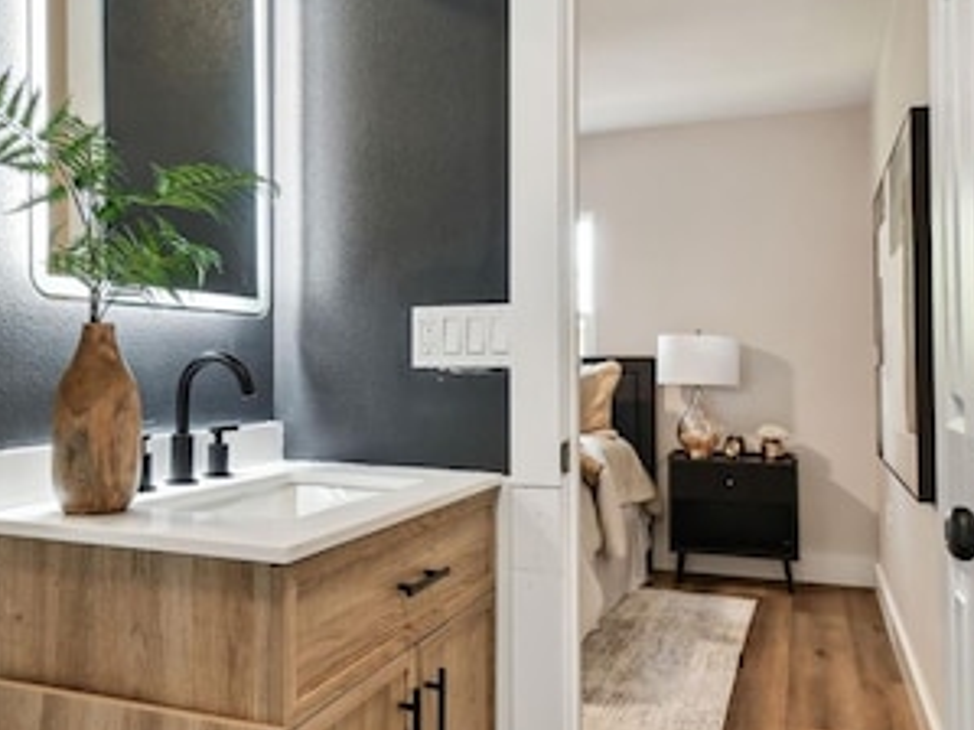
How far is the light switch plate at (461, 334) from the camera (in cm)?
167.8
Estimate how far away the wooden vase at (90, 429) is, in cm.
119.6
